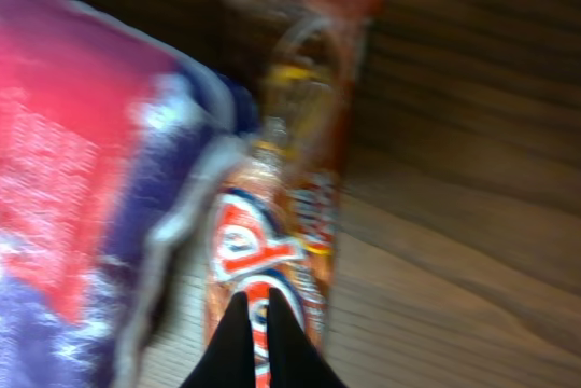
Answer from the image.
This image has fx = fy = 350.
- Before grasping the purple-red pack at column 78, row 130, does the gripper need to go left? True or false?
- True.
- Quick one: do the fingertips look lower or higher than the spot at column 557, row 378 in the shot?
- Higher.
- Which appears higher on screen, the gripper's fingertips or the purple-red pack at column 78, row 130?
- The purple-red pack at column 78, row 130.
